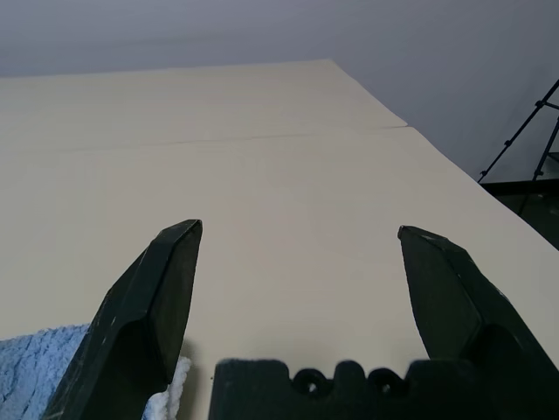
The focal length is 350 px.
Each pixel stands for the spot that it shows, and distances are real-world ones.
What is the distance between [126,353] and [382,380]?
0.049 meters

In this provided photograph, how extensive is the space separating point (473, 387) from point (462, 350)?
0.079 ft

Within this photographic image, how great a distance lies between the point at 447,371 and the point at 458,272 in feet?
0.110

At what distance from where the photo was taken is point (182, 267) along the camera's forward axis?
95mm

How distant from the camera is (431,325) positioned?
0.097 metres

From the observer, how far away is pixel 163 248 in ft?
0.288

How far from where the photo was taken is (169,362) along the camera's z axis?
8.0 centimetres

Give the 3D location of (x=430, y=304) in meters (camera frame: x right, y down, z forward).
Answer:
(0.045, 0.027, 0.098)

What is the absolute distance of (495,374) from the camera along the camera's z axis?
74 millimetres

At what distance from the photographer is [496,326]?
0.241ft

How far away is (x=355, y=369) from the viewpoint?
0.063 meters

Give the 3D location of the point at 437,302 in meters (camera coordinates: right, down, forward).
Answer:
(0.045, 0.026, 0.095)

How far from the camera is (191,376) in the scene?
0.179m

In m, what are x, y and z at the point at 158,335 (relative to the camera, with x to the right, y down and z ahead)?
(-0.025, 0.027, 0.074)

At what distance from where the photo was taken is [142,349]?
7.2cm
